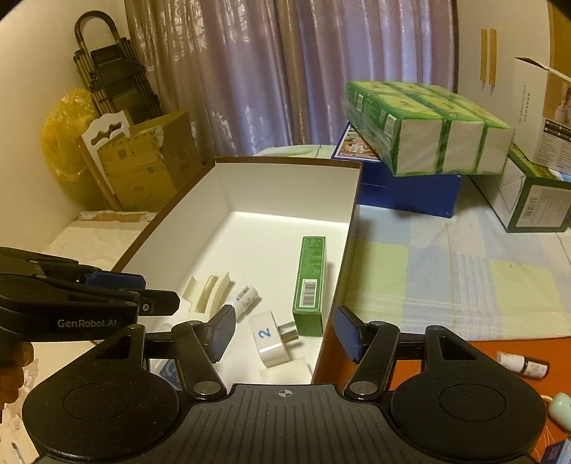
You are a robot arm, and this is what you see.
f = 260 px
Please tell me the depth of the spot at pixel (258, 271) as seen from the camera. Approximately 38.8 centimetres.
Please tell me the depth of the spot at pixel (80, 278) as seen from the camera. Approximately 15.8 centimetres.
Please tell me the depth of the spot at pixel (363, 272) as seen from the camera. Approximately 36.2 centimetres.
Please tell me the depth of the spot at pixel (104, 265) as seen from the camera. Approximately 86.8 centimetres.
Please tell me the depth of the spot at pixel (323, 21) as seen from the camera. Approximately 94.5 centimetres.
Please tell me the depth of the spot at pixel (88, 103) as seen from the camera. Approximately 95.1 centimetres.
